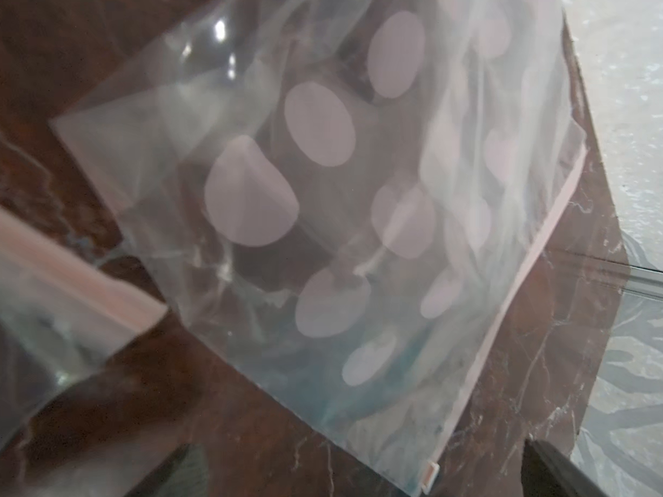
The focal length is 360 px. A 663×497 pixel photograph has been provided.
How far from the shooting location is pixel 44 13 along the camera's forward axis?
77 mm

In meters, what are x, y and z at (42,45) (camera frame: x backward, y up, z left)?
(-0.078, 0.038, 0.057)

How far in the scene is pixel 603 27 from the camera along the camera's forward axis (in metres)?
0.240

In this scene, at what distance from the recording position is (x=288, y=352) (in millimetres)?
127

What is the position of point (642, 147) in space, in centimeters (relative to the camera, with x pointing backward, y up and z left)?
(-31.9, 9.0, -29.4)

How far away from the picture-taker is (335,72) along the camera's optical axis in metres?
0.122

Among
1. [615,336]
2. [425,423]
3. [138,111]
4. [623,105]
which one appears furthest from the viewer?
[615,336]

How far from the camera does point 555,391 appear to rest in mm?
354

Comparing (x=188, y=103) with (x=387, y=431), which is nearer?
(x=188, y=103)

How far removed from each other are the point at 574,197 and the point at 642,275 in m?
0.364

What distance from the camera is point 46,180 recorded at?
0.268ft

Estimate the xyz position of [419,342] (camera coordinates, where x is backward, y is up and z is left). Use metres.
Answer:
(-0.160, -0.040, -0.040)

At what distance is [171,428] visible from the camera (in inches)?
4.28

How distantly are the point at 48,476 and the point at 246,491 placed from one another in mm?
60

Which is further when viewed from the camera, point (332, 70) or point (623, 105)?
point (623, 105)

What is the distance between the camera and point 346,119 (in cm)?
12.8

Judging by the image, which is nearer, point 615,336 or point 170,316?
point 170,316

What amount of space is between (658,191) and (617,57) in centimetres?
19.3

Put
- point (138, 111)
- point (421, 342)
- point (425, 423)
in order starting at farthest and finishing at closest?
point (425, 423) → point (421, 342) → point (138, 111)

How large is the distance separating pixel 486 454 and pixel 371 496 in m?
0.131

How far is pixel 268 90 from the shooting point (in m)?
0.109

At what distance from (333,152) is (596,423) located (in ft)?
2.040
